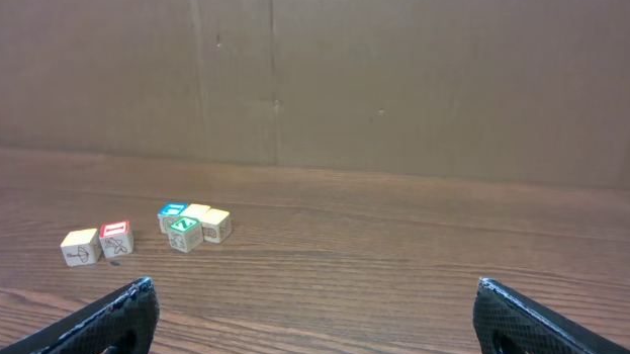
| nearer of the surface at (289, 36) and the surface at (372, 290) | The surface at (372, 290). |
| camera depth of the surface at (417, 53) | 529 millimetres. |
| depth order the surface at (283, 310) vs the surface at (136, 325) - farther | The surface at (283, 310). |
| the surface at (121, 66) distance to camera | 629 millimetres. |
| camera-to-surface at (28, 31) distance | 637 millimetres. |
| the surface at (283, 310) distance from the surface at (417, 53) | 436 millimetres. |
